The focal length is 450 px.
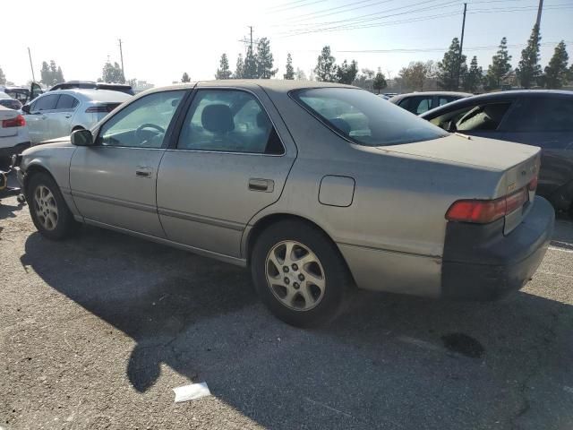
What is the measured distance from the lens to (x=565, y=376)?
101 inches

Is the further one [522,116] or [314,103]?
[522,116]

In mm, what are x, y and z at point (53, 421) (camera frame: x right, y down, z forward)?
(-1157, 1024, 2230)

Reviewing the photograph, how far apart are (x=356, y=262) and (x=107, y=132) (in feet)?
8.92

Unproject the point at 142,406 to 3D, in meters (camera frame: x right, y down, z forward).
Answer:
(-0.75, 1.00, 2.34)

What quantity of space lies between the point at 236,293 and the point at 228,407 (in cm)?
137

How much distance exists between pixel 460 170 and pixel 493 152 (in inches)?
23.0

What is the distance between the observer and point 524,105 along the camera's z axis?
5.53 metres

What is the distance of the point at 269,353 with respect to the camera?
9.23ft

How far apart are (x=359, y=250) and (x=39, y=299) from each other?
254cm

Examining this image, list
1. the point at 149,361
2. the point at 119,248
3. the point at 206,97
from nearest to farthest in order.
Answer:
the point at 149,361 → the point at 206,97 → the point at 119,248

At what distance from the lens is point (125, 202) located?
3.87 meters

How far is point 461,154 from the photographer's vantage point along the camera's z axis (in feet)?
8.75

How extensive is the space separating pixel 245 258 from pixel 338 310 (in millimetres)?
797

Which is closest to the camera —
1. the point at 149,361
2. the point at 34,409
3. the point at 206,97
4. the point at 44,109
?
the point at 34,409

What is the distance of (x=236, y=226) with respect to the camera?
3168 millimetres

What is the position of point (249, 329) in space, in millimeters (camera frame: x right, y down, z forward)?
(-256, 788, 3102)

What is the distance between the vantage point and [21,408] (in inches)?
91.6

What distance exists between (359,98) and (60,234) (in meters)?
3.35

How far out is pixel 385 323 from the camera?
3.18 meters

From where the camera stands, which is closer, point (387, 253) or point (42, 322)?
point (387, 253)

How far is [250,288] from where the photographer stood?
148 inches

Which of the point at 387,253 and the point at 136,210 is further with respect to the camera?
the point at 136,210
